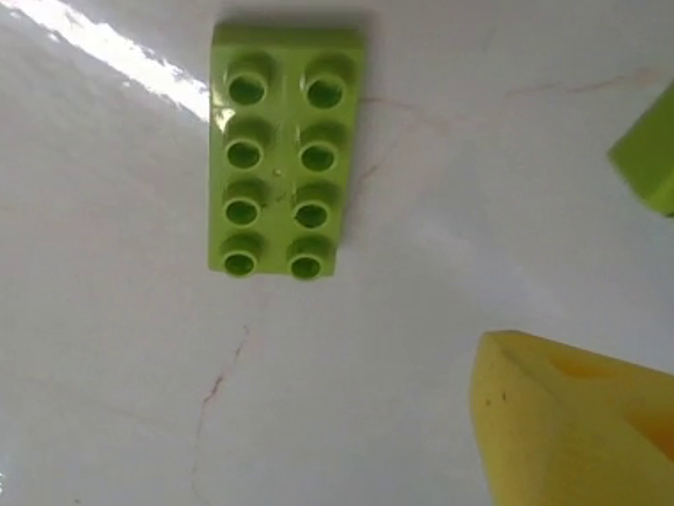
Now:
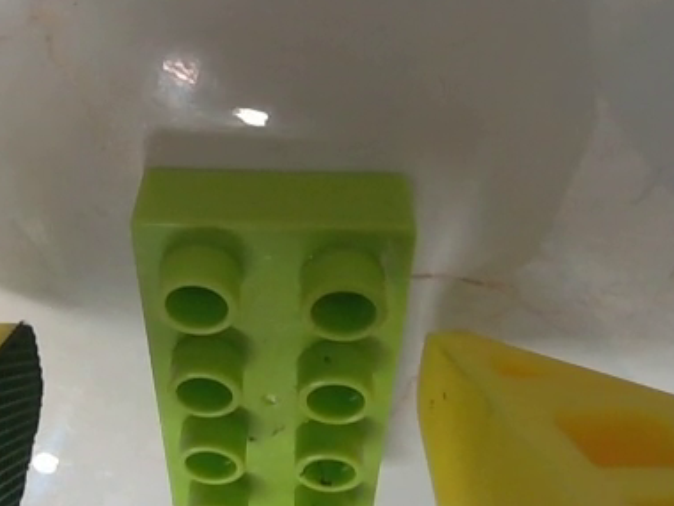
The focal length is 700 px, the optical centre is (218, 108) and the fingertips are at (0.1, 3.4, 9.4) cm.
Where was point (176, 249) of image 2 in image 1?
[235, 64]
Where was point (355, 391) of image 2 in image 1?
[330, 151]
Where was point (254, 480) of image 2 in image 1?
[262, 240]
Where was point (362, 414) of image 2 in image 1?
[333, 168]
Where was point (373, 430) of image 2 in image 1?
[339, 192]
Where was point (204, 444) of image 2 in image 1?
[240, 195]
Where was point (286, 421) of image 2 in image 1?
[286, 189]
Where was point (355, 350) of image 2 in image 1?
[331, 129]
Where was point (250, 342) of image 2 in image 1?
[272, 128]
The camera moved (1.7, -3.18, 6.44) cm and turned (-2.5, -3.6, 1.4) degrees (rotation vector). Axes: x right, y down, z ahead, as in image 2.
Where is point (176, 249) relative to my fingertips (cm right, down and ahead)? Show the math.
Match in image 1: (235, 64)
Lens distortion: small
Without the rotation = (235, 64) rotated by (2.5, 3.6, -1.4) degrees = (278, 32)
Disparity in y = 32 - 249 = -217 px
Pixels from centre = 32 - 108 = -76 px
Depth = (focal length * move down - pixels from centre * move ahead) / disparity = (700 * (-3.18) - (-76) * 6.44) / (-217) = (-2226 - (-489.44)) / (-217) = -1736.56 / (-217) = 8.0 cm
Right of the camera = (x - centre x) * depth / focal length = (176 - 218) * 8.0 / 700 = -0.5 cm
Down from the camera = (y - centre y) * depth / focal length = (249 - 108) * 8.0 / 700 = 1.6 cm
From the fingertips = (right, down, depth) - fingertips = (-0.5, 1.6, 8.0) - (0.1, 3.4, 9.4) = (-0.6, -1.8, -1.4) cm
Would closing now pinch that exact spot? no
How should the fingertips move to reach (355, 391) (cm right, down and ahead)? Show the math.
Match in image 1: (330, 151)
Lens distortion: small
Without the rotation = (330, 151) rotated by (2.5, 3.6, -1.4) degrees = (376, 117)
Disparity in y = 117 - 391 = -274 px
Pixels from centre = 117 - 108 = 9 px
Depth = (focal length * move down - pixels from centre * move ahead) / disparity = (700 * (-3.18) - 9 * 6.44) / (-274) = (-2226 - 57.96) / (-274) = -2283.96 / (-274) = 8.3 cm
Right of the camera = (x - centre x) * depth / focal length = (355 - 218) * 8.3 / 700 = 1.6 cm
Down from the camera = (y - centre y) * depth / focal length = (391 - 108) * 8.3 / 700 = 3.4 cm
From the fingertips = (right, down, depth) - fingertips = (1.6, 3.4, 8.3) - (0.1, 3.4, 9.4) = (1.5, 0.0, -1.1) cm
Would closing now pinch that exact spot? yes
